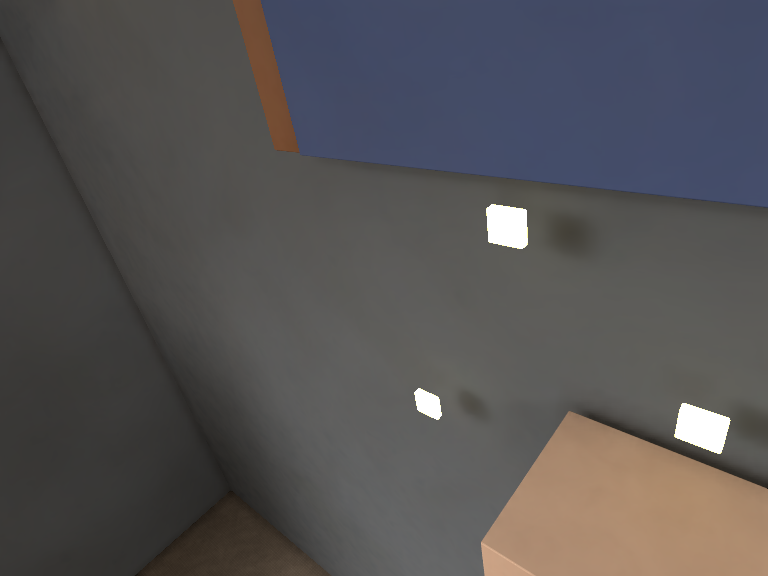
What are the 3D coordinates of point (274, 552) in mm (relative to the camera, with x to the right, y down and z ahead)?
(-454, 1096, 2108)

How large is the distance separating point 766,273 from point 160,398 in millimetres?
2043

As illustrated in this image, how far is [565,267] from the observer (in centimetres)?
58.2

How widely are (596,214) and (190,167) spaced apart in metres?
0.833

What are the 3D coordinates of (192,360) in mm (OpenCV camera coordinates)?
(-658, 249, 1748)

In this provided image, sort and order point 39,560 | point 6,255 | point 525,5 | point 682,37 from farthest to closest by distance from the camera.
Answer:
point 39,560
point 6,255
point 525,5
point 682,37

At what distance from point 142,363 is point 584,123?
6.244 ft

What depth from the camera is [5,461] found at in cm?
165.2

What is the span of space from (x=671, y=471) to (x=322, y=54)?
60.7 centimetres

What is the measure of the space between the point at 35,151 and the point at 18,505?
1.173 metres

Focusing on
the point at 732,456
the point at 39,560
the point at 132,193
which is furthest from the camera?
the point at 39,560

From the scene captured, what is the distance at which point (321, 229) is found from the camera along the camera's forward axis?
0.859 meters

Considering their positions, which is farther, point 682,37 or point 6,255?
point 6,255

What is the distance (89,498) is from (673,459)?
203.0cm

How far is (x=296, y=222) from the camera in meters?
0.898

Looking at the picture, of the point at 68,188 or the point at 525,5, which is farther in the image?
the point at 68,188

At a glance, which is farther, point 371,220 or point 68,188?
point 68,188

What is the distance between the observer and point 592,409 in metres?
0.664

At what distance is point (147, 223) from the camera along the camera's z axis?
137.5 cm

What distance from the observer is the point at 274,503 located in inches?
78.74

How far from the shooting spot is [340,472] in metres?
1.367

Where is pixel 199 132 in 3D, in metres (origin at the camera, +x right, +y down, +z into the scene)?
(-0.348, -0.294, 0.960)

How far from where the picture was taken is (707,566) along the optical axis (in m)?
0.478
